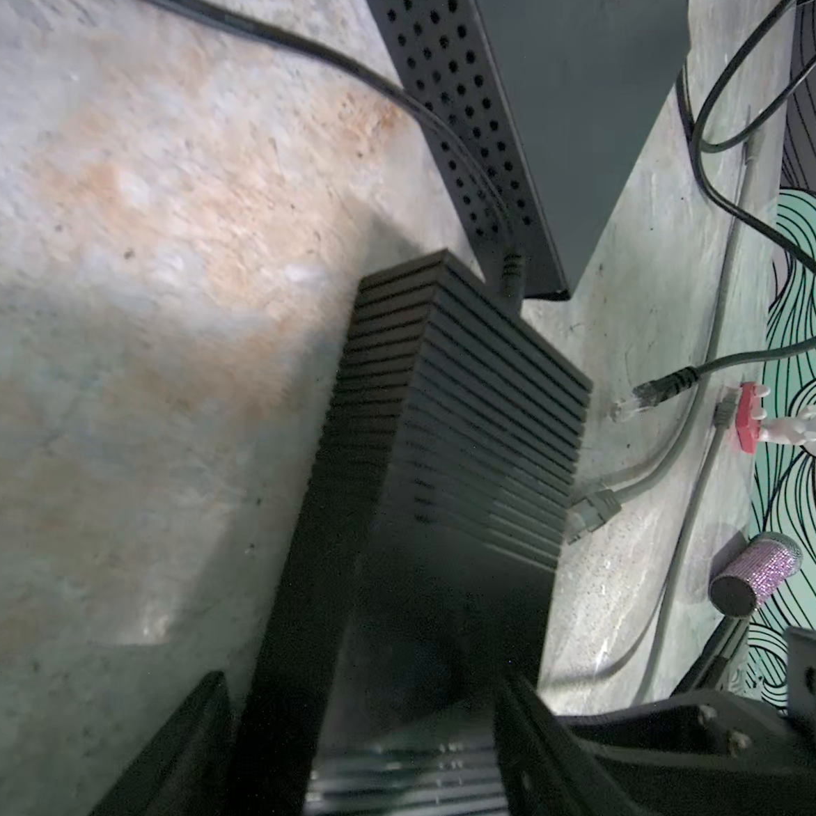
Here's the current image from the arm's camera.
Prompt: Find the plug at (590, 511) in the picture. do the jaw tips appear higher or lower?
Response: lower

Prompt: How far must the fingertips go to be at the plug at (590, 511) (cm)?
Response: 14.6

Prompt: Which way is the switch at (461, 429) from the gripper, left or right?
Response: right

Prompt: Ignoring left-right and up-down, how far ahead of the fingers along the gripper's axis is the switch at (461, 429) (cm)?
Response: 2.6

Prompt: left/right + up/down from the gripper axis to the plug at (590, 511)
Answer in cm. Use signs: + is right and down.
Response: [10.0, 3.2]

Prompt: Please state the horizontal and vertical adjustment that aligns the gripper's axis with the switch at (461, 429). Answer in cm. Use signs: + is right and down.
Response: [2.2, -4.3]

